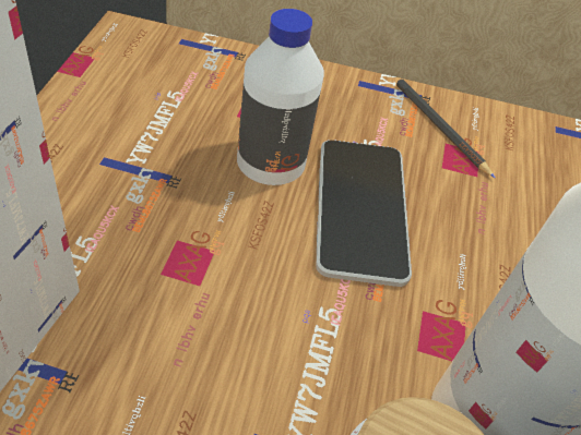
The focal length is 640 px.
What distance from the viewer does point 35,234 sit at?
1.180 ft

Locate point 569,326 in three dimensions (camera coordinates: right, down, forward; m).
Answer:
(0.120, 0.047, 0.290)

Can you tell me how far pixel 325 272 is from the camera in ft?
1.566

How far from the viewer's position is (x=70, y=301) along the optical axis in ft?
1.433

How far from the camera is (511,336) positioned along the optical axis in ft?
1.062

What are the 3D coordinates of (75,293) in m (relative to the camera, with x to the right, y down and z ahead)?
(-0.152, 0.054, 0.441)

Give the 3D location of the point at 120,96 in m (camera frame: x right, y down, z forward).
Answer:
(-0.161, -0.115, 0.588)

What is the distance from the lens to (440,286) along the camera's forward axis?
49.2 centimetres

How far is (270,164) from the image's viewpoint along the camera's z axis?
1.703ft

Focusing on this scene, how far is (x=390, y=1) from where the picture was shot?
813 millimetres

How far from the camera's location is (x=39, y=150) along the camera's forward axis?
0.332 metres

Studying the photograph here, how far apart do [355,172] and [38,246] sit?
278 mm

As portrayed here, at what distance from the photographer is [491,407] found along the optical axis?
356 millimetres
